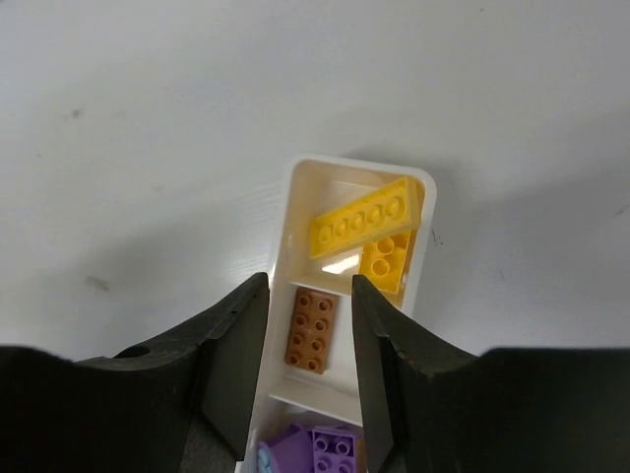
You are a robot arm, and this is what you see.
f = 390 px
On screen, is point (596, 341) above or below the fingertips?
below
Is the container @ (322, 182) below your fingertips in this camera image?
no
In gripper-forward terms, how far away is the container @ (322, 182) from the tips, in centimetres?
approximately 13.9 cm
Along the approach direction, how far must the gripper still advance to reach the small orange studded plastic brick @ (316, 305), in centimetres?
approximately 7.1 cm
